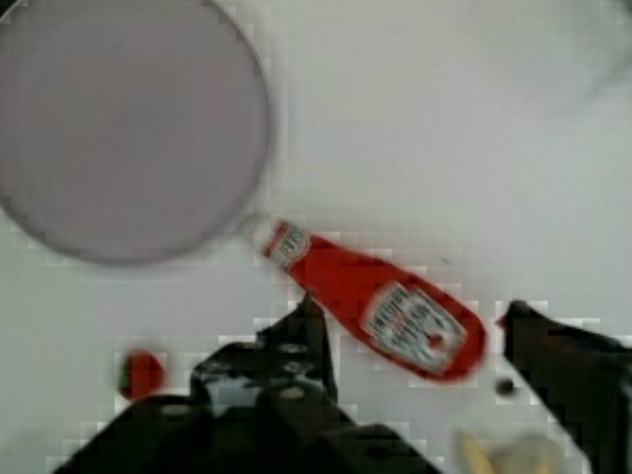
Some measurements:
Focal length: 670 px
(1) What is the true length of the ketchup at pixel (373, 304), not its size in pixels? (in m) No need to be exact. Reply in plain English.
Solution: About 0.18 meters, I think.
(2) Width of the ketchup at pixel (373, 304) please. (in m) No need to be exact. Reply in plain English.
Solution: Approximately 0.06 meters.
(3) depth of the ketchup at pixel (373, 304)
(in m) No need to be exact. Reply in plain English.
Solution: 0.50 meters or so.
